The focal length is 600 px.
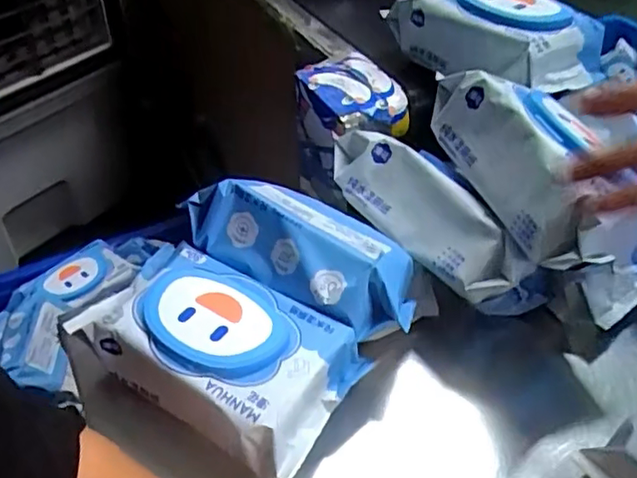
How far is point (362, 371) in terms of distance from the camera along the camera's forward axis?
1.371ft

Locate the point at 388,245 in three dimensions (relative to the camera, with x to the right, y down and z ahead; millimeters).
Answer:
(53, 5, 455)

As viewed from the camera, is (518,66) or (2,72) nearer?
(518,66)

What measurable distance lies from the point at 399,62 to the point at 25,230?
104.9 cm

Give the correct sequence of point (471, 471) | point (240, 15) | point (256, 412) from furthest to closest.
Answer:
point (240, 15) → point (471, 471) → point (256, 412)

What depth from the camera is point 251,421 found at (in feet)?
1.18

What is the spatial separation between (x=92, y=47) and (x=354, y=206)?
2.598ft

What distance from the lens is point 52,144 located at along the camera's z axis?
4.102 feet

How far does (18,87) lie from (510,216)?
0.97m

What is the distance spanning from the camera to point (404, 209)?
479 millimetres

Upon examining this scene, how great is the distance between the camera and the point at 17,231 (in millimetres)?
1341

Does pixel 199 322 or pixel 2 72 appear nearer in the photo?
pixel 199 322

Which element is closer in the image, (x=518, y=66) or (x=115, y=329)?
(x=115, y=329)

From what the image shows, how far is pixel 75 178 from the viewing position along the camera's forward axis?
1316mm

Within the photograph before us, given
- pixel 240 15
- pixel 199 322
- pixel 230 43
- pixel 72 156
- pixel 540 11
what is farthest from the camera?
pixel 72 156

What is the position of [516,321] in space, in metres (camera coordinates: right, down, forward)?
(0.169, 0.071, 0.511)

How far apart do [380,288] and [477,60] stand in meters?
0.23

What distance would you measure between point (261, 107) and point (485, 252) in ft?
2.42

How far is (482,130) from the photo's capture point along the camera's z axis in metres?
0.46

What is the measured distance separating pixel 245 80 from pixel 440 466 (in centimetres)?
76.2

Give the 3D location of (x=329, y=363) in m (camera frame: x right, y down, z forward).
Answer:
(0.007, 0.082, 0.394)

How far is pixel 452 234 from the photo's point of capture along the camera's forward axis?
0.44 metres

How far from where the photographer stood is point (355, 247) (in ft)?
1.43
